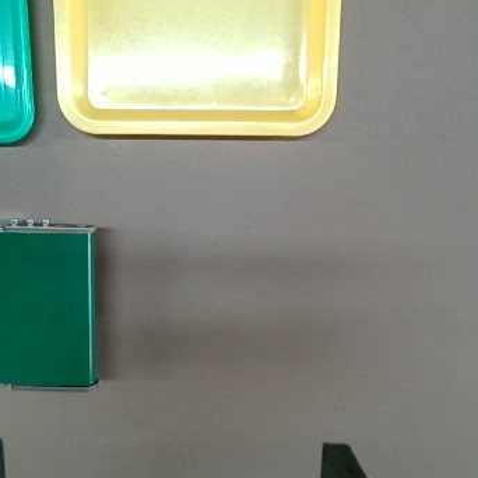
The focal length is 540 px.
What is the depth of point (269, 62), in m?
0.530
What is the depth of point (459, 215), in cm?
56.0
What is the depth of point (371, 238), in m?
0.564
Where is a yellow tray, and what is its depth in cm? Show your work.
Position in the image: (197, 27)
Opposite edges: (56, 29), (338, 29)
Span in pixels = 338 - 56 = 282 px
True span: about 26.6 cm
Distance = focal length * true span / span in pixels = 540 * 26.6 / 282 = 50.9 cm
